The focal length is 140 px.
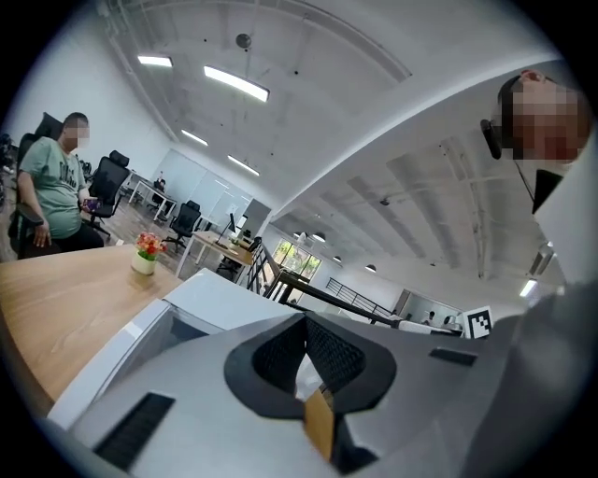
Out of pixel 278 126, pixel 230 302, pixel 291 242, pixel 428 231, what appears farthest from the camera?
pixel 291 242

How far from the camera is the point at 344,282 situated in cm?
624.5

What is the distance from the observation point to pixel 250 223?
5452mm

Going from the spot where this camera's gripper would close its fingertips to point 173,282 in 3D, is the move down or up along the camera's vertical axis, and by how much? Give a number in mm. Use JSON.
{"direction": "down", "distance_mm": 171}

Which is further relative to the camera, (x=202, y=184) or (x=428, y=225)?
(x=202, y=184)

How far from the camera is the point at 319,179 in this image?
5.513 ft

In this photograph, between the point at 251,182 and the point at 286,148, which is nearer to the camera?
the point at 286,148

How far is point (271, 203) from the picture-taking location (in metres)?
5.388

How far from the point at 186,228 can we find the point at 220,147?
3.426 metres

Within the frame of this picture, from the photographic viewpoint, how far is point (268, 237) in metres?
6.055

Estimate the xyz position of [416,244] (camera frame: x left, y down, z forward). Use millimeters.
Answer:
(-3745, 92, 3849)

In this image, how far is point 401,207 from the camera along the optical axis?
10.005ft

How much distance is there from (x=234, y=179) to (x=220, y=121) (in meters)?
2.047

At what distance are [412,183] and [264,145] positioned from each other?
12.827ft

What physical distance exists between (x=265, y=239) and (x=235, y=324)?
5.882 m

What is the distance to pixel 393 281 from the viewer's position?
195.94 inches

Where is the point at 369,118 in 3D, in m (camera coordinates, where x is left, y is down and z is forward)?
(-1.073, -1.935, 1.662)

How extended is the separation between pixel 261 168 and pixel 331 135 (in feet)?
10.331

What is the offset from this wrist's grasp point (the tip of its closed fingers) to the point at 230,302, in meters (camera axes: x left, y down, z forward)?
(0.208, 0.122, 0.248)

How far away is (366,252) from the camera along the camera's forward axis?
6245 mm

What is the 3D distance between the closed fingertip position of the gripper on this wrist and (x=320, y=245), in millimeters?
6726

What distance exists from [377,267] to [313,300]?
345.1cm

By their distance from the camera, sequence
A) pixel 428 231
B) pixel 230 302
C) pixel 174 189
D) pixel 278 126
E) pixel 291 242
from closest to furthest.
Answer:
pixel 230 302
pixel 278 126
pixel 428 231
pixel 174 189
pixel 291 242

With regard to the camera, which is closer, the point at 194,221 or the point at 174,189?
the point at 194,221

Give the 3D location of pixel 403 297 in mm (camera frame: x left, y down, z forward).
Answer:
(-4142, 2278, 4779)

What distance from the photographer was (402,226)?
3609 mm

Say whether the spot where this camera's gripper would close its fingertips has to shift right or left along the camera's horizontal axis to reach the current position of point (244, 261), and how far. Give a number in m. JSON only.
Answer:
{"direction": "left", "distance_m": 0.867}
